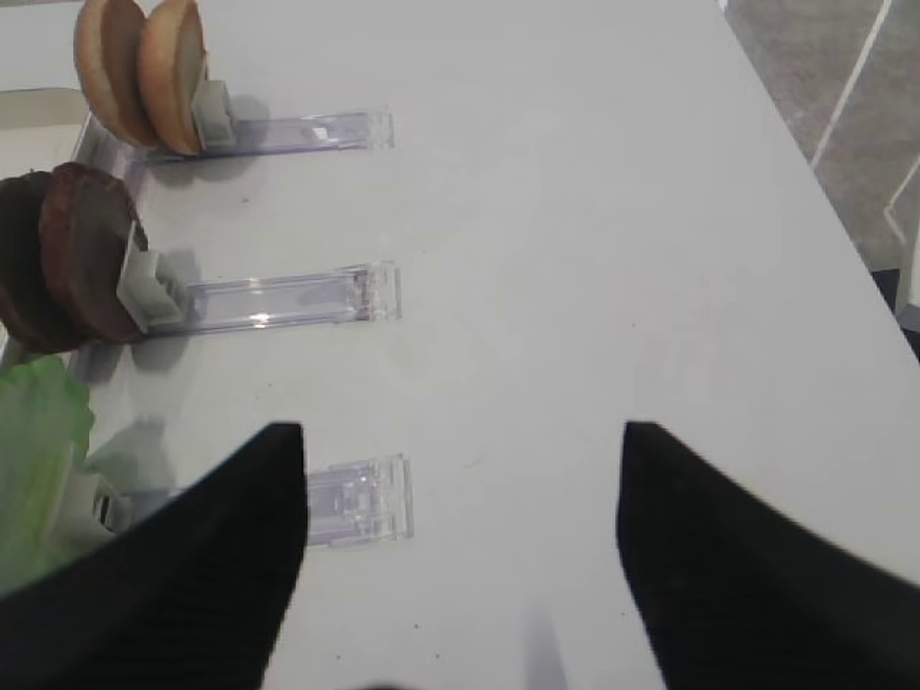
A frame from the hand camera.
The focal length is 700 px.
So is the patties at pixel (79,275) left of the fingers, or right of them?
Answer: left
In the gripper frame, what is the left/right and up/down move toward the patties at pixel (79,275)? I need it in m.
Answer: left by 0.173 m and down by 0.030 m
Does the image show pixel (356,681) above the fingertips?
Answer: no
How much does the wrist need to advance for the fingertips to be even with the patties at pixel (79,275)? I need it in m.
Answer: about 0.204 m
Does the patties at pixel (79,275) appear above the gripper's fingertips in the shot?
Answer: yes
